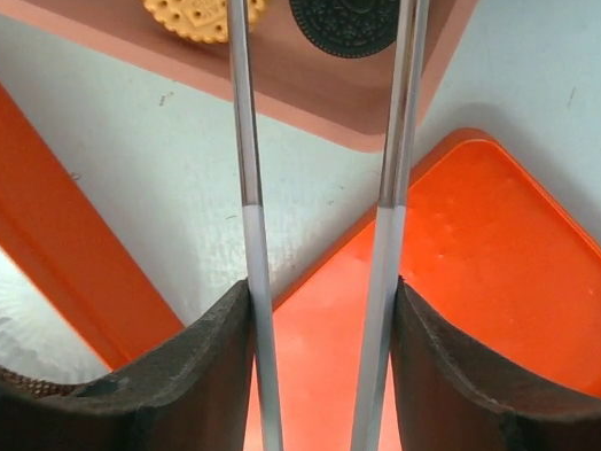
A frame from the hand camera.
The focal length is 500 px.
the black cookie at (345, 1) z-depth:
173 mm
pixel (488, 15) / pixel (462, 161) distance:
62 mm
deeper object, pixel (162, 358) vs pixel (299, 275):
pixel (299, 275)
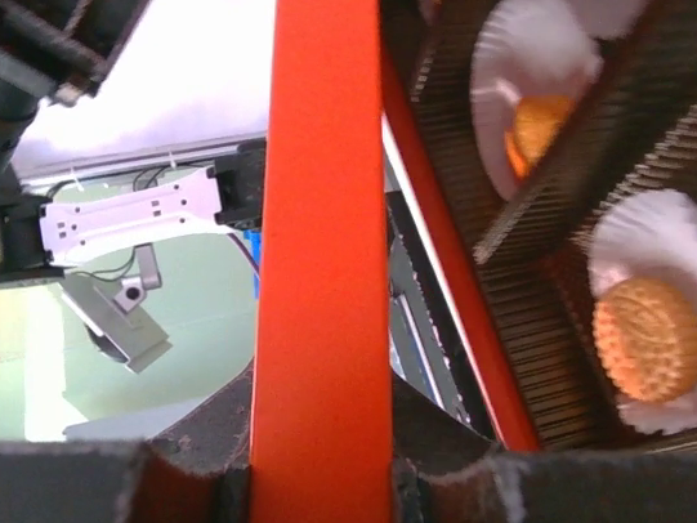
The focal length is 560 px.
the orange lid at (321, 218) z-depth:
70 mm
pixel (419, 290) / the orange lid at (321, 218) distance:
419 mm
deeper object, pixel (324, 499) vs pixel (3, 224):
pixel (3, 224)
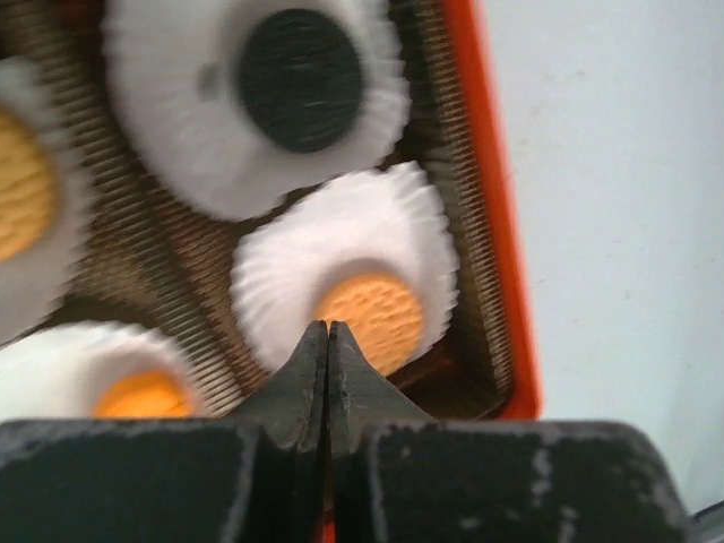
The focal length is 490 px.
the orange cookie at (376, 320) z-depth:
203 mm
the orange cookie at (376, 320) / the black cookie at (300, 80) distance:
97 mm
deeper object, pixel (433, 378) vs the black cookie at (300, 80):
pixel (433, 378)
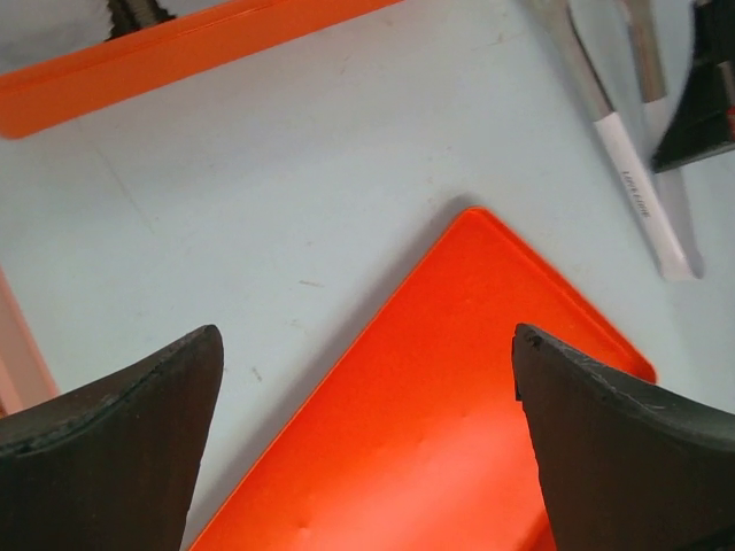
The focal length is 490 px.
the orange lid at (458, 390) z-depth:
341 mm
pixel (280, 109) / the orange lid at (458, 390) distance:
226 mm
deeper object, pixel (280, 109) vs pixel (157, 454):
pixel (280, 109)
